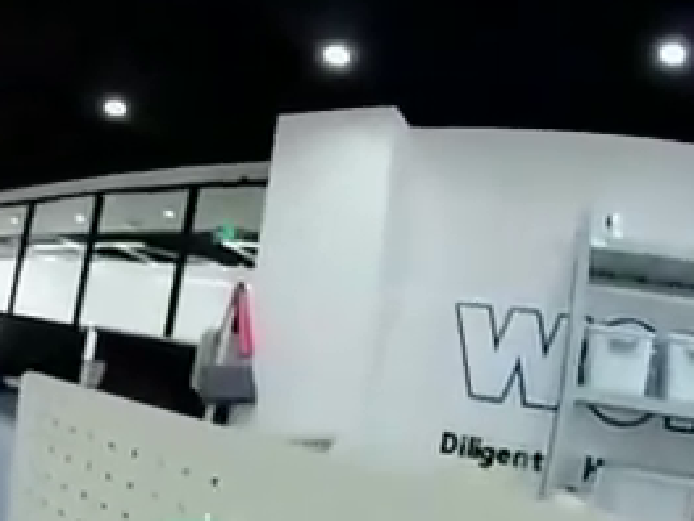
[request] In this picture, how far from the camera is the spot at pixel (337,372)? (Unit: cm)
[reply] 262.4 centimetres
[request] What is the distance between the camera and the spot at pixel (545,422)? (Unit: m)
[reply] 2.454 metres
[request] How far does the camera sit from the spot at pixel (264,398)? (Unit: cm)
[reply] 271.2 centimetres
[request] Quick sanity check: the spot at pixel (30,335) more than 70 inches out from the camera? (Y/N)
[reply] Y
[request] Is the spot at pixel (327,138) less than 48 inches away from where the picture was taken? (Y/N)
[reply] N
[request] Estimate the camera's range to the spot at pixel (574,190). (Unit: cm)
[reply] 269.3 centimetres
